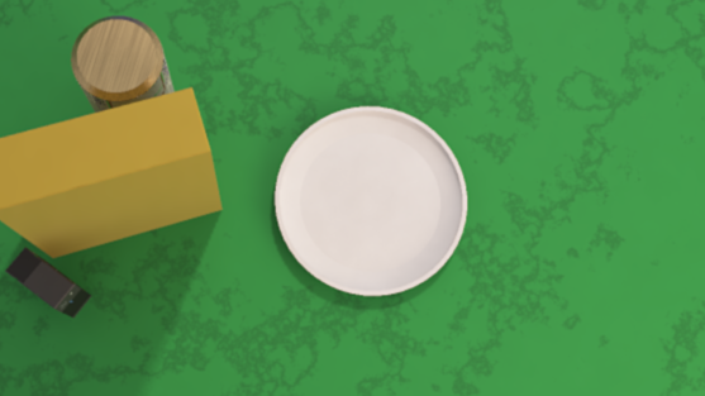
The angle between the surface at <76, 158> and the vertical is 90 degrees.
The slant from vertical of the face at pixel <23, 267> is 90 degrees.
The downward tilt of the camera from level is 77 degrees.
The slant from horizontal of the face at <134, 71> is 0 degrees.
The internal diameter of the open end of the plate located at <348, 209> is 13.0 cm.
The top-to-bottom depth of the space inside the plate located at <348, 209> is 0.8 cm.
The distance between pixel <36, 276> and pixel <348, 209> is 21.6 cm.
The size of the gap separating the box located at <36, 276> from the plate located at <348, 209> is 13.5 cm.
